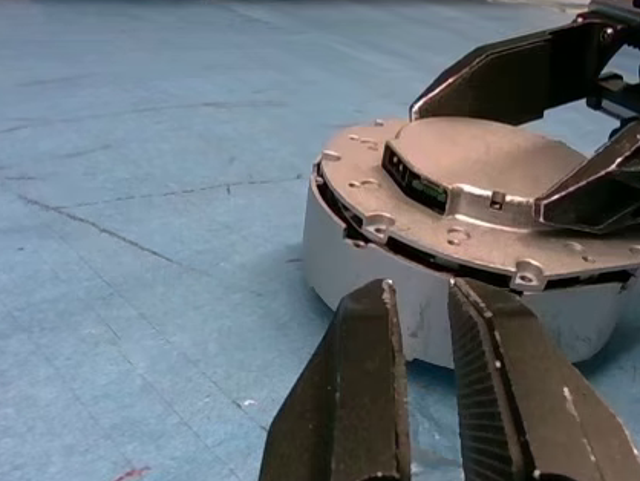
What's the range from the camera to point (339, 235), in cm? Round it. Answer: About 15 centimeters
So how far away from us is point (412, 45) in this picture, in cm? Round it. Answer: About 51 centimeters
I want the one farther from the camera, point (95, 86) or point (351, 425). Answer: Point (95, 86)
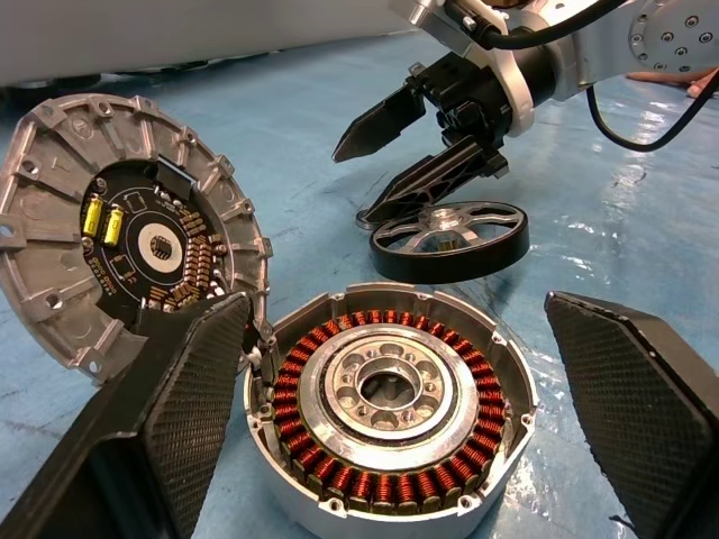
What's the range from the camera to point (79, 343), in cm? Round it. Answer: About 10 centimeters
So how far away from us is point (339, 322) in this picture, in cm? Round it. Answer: About 17 centimeters
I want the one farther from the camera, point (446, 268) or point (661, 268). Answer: Point (661, 268)
